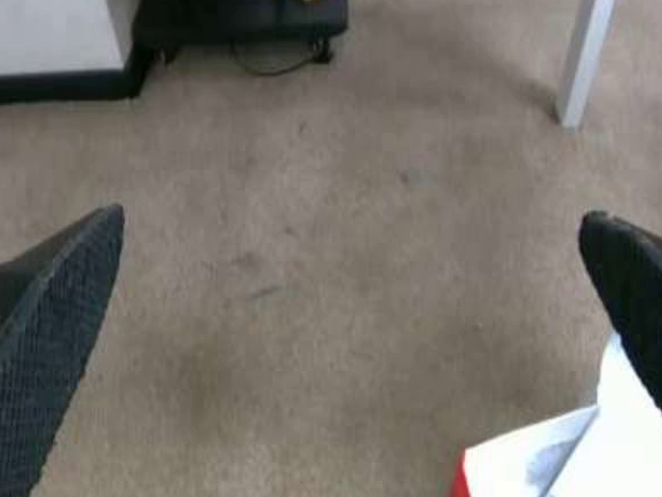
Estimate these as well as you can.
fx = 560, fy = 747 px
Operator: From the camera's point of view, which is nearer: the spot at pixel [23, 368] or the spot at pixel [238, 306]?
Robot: The spot at pixel [23, 368]
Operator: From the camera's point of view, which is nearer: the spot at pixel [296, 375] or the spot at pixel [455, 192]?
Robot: The spot at pixel [296, 375]
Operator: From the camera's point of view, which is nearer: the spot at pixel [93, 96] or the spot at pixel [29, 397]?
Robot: The spot at pixel [29, 397]
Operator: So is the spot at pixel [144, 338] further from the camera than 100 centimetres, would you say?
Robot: Nope
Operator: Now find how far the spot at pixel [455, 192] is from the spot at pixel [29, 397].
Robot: 83.7 centimetres
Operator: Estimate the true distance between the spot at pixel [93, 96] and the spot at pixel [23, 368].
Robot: 105.0 centimetres
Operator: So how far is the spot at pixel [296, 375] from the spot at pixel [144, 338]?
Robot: 21.1 centimetres
